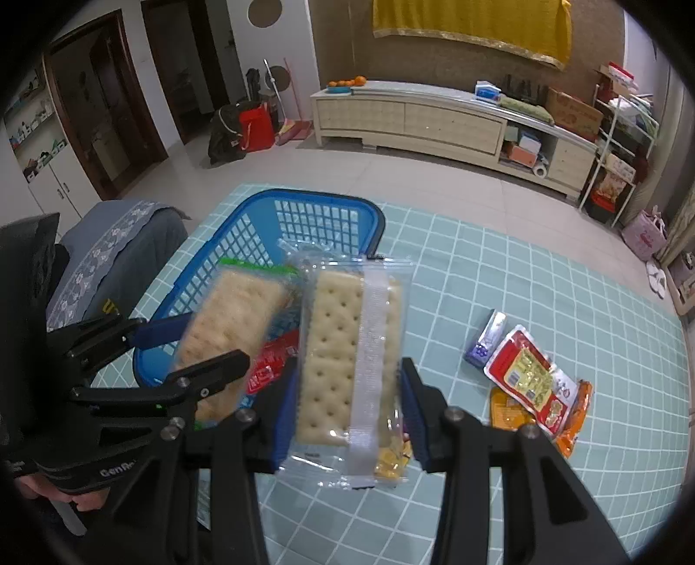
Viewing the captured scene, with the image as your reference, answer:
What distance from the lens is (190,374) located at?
110mm

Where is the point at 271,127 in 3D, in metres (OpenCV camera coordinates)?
(-0.547, -1.201, 1.565)

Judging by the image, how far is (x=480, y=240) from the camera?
38.9 centimetres

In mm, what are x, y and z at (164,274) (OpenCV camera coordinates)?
(-346, -43, 414)

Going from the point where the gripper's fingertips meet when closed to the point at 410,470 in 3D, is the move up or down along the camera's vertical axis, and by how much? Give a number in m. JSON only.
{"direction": "down", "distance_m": 0.140}

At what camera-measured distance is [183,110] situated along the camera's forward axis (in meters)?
2.487

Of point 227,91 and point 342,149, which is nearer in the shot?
point 342,149

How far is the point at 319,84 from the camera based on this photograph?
1430mm

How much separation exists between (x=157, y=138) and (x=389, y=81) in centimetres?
228.8

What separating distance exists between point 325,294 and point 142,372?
193 millimetres

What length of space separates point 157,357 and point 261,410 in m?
0.204

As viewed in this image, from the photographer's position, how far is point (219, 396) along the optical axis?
0.141 meters

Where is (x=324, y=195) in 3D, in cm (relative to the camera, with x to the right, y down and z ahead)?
(-2.7, -11.0, 27.7)

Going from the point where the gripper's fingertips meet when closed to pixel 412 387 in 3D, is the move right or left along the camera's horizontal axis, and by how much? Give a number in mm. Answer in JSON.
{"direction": "right", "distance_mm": 23}

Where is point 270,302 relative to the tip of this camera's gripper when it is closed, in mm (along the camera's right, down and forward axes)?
(-52, -33, 41)

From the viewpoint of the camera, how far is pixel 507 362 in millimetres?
266

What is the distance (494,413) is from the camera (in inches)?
9.58

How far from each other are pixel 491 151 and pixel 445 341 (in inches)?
53.68

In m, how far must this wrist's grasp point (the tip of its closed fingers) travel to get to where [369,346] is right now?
0.027

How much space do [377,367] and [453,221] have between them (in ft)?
1.255

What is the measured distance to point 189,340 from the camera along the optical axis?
0.150m

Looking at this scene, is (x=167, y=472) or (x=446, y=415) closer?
(x=167, y=472)

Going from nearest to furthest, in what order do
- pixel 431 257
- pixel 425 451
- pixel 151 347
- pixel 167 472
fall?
pixel 167 472, pixel 425 451, pixel 151 347, pixel 431 257

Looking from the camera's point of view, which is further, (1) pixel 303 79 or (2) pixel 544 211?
(1) pixel 303 79

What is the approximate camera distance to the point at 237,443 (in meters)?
0.061

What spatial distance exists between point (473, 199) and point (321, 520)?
4.322 feet

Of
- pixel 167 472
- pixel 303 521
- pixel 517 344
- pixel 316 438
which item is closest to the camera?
pixel 167 472
